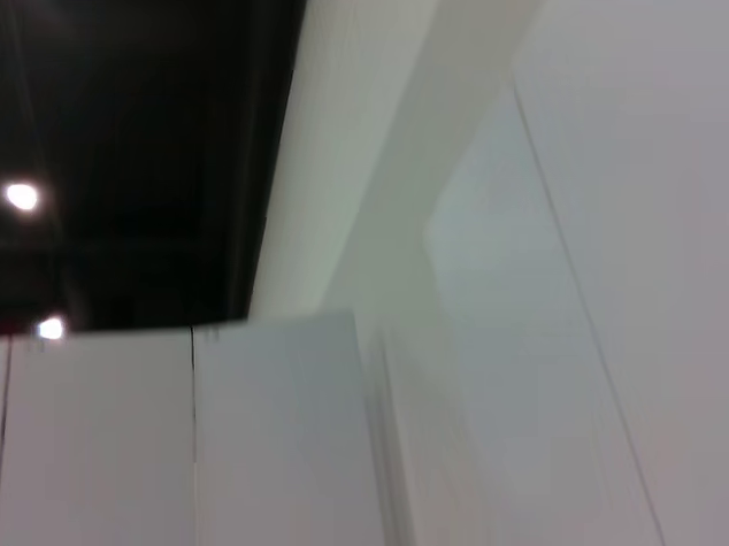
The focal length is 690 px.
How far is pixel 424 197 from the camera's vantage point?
1.057 metres

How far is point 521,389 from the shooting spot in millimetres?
803

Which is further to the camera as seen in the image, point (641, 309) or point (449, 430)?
point (449, 430)

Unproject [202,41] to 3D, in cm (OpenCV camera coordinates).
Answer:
(-52.8, -75.7, 230.2)

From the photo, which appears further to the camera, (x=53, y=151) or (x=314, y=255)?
(x=53, y=151)

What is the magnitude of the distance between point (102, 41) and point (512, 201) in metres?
1.968

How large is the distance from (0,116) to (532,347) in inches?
103.34

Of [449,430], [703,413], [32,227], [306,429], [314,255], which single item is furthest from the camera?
[32,227]

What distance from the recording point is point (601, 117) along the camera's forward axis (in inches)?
24.21

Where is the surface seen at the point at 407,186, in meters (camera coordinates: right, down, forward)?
(0.070, -0.140, 1.129)

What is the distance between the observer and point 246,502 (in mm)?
1234

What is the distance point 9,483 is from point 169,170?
2.055m

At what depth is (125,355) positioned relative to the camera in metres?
1.319

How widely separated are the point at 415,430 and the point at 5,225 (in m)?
3.054

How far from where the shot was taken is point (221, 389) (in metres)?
1.326

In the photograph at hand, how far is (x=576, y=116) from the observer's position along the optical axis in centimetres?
65.2

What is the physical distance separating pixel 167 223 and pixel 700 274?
3242mm

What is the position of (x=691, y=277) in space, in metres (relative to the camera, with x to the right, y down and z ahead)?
(0.246, 0.003, 0.527)

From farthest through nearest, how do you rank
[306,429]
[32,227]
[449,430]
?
[32,227] > [306,429] > [449,430]

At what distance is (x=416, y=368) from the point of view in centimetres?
116.2

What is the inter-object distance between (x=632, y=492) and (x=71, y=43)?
230.2 cm

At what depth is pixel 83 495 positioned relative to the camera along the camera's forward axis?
3.870 feet

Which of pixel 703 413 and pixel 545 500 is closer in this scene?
pixel 703 413
